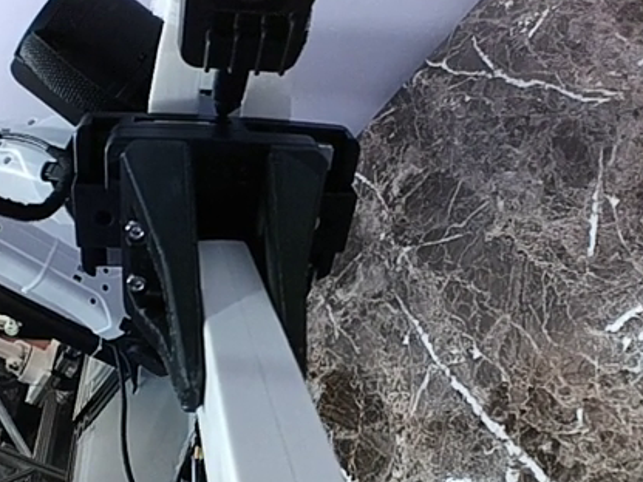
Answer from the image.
How far off is the surface at 206,260 from whoever took this picture? Round it. Spell it out.
Answer: Fifteen centimetres
How far into the scene is the surface at 413,196, counting from the camera? Round it. Spell it out.
Answer: Fifty centimetres
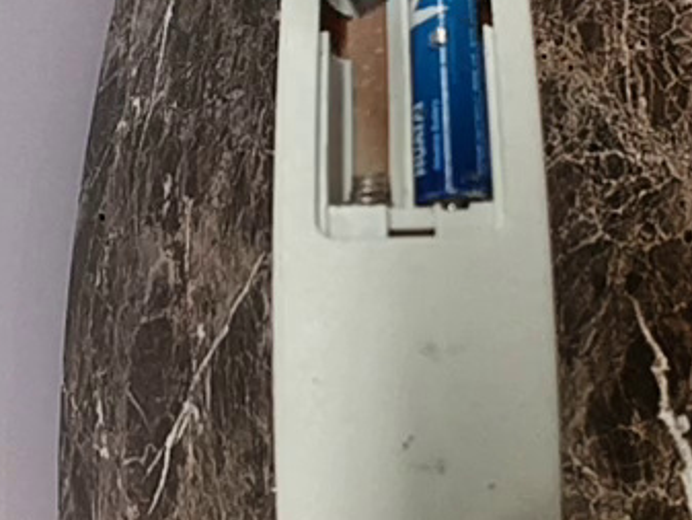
How far off is the surface at 333,87 from whoever took this picture? Round it. Spell it out.
Answer: Nine centimetres
How far into the scene is the surface at 647,368, counting from the camera? Round it. Spell it out.
Answer: Eighteen centimetres
